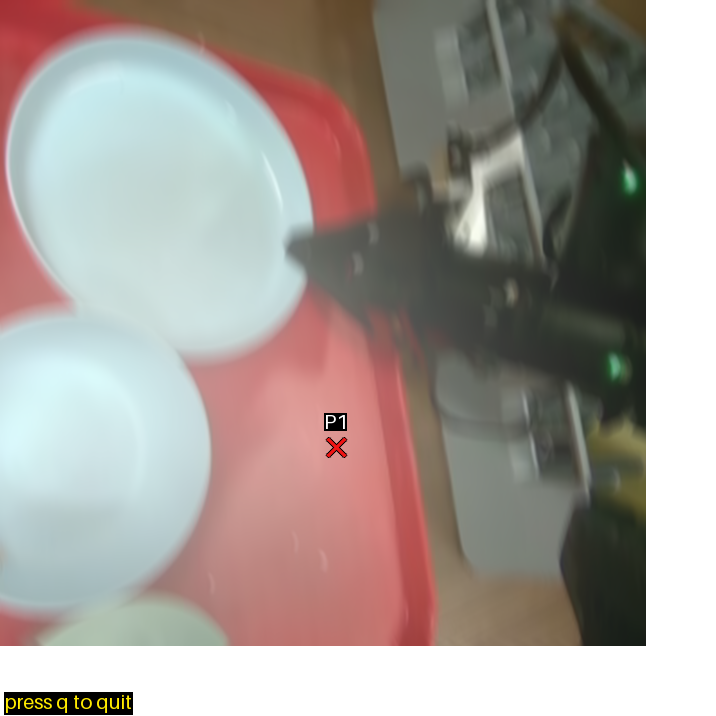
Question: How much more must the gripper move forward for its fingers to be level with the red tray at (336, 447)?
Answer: 23.4 cm

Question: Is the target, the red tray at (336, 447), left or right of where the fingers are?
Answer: Right

